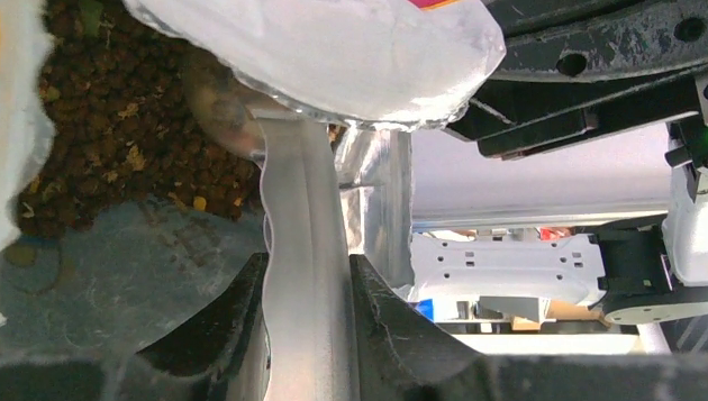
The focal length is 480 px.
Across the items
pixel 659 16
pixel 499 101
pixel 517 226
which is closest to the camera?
pixel 659 16

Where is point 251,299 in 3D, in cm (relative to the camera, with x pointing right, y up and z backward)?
(-2.3, -2.2, -10.5)

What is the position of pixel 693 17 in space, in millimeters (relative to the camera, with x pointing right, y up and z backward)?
(101, 54, -149)

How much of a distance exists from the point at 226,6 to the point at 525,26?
0.12 metres

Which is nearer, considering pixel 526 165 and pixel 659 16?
pixel 659 16

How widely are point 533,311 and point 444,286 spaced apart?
10.9 cm

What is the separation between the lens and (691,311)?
467 millimetres

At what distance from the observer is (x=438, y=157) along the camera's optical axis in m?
0.82

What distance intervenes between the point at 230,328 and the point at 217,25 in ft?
0.18

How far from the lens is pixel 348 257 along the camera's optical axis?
131 millimetres

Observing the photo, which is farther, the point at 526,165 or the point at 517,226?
the point at 517,226

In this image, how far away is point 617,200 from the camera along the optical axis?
2.853 feet

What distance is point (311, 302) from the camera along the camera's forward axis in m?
0.12

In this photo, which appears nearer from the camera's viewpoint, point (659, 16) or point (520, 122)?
point (659, 16)

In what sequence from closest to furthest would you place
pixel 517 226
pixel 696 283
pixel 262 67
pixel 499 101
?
pixel 262 67, pixel 499 101, pixel 696 283, pixel 517 226

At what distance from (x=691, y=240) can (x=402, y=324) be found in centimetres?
38.2

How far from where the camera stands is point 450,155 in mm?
813

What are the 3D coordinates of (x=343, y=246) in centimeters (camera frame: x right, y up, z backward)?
(-0.3, -1.2, -12.9)

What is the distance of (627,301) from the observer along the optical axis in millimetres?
479

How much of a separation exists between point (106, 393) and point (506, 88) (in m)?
0.19

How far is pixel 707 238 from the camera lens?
0.38 m

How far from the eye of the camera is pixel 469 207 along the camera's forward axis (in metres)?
0.89

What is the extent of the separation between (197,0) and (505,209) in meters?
0.86
